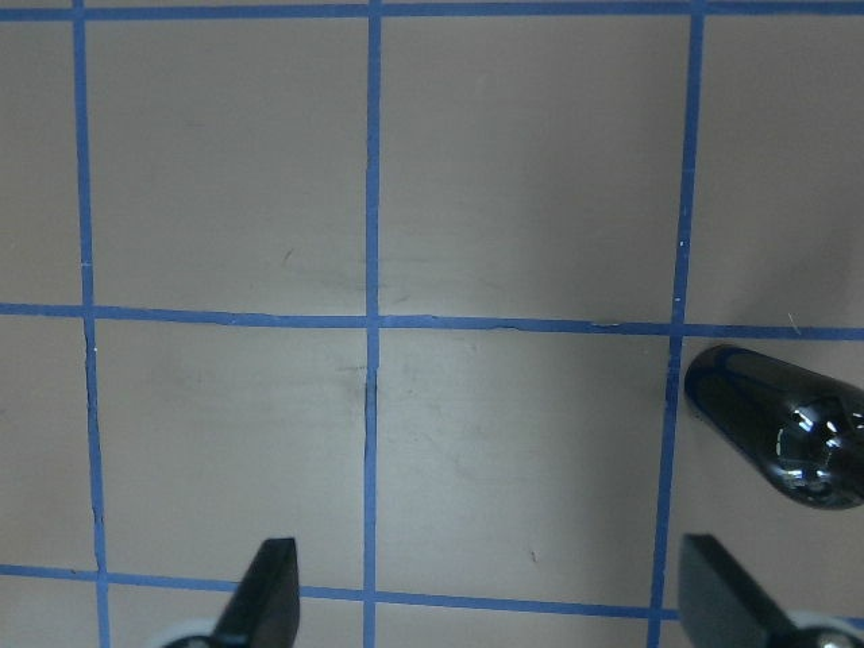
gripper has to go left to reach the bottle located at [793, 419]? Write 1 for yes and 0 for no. 0
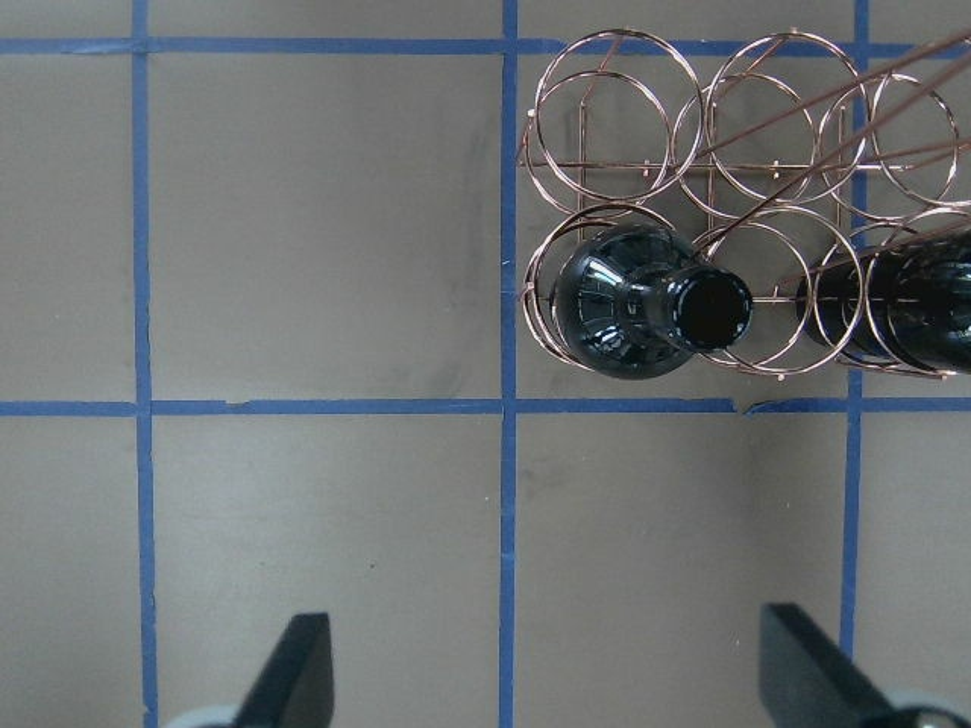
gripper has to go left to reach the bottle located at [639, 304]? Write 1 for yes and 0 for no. 0
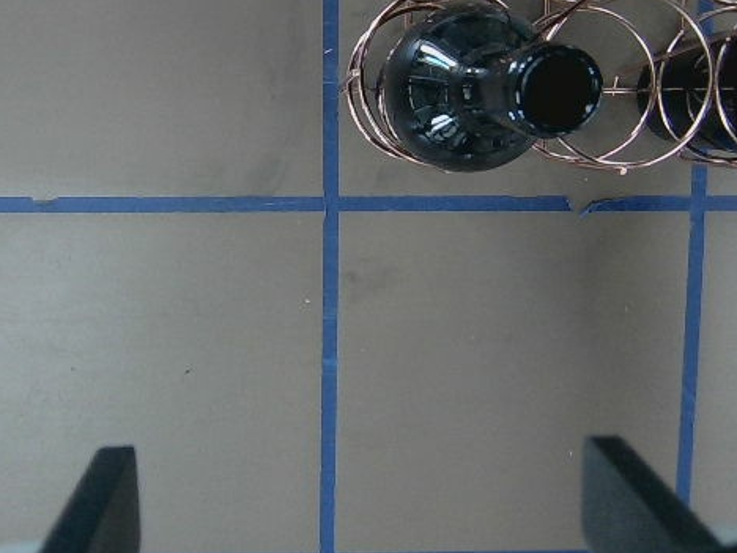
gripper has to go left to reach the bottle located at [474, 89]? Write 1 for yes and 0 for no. 0
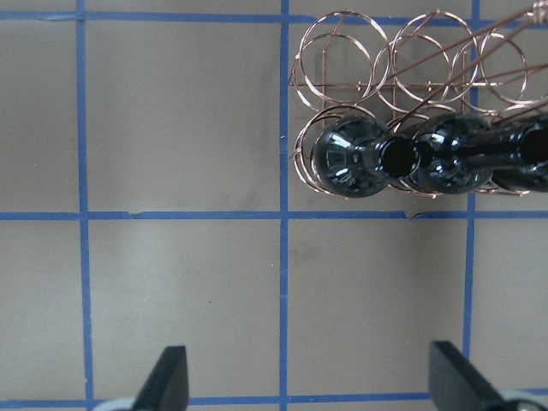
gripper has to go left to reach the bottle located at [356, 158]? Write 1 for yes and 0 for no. 0
